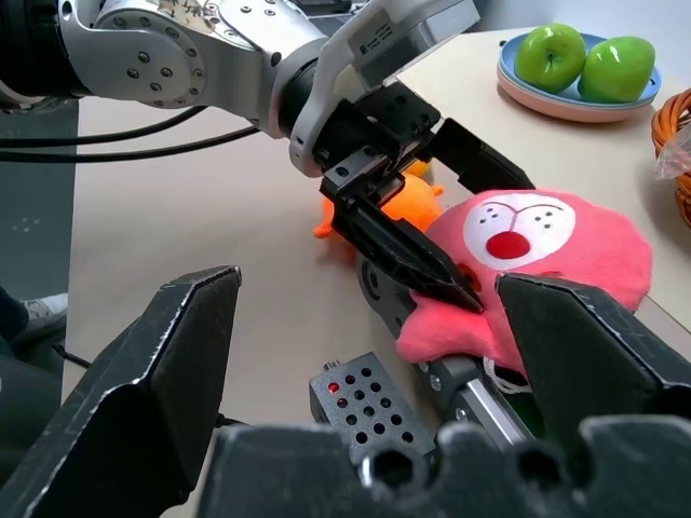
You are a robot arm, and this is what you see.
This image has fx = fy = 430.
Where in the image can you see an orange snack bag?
not in frame
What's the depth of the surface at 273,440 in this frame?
1.9 in
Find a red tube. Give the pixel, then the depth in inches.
red tube not found
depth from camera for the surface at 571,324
2.9 in
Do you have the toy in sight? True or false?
true
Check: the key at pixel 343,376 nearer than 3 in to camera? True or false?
no key in view
